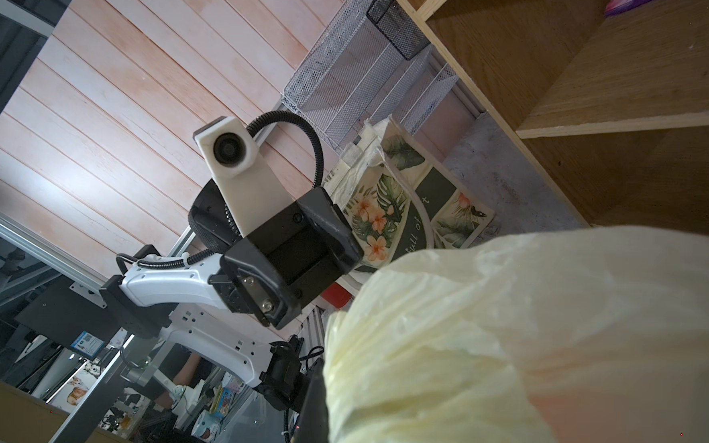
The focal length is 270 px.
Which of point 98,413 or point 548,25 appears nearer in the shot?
point 548,25

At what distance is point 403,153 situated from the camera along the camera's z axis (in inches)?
17.56

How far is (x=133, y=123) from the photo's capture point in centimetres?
64.3

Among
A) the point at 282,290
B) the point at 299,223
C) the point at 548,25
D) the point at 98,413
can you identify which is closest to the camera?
the point at 282,290

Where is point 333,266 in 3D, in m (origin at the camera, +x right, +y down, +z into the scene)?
(-0.019, 0.034, 0.214)

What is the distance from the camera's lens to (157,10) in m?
0.61

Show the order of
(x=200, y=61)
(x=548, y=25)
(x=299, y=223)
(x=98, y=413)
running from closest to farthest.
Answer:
(x=299, y=223) → (x=548, y=25) → (x=200, y=61) → (x=98, y=413)

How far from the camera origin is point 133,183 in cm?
67.0

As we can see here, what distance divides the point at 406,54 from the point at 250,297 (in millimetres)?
606

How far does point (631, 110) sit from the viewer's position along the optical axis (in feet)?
0.70

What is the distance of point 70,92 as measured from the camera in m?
0.60

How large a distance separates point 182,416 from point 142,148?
1.05m

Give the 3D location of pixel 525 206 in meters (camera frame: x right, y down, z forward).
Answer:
(0.275, -0.023, 0.469)

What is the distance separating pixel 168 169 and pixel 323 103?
1.471ft

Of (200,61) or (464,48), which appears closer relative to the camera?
(464,48)

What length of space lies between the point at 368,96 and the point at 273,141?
27.5cm

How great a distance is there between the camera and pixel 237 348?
1.518 ft

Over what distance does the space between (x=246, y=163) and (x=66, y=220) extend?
0.84m

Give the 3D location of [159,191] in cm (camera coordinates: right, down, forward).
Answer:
(-53.6, -7.8, 68.8)

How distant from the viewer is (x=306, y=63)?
0.59 metres

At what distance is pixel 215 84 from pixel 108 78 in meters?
0.25

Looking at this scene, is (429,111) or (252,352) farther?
(429,111)

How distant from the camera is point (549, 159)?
1.048 ft
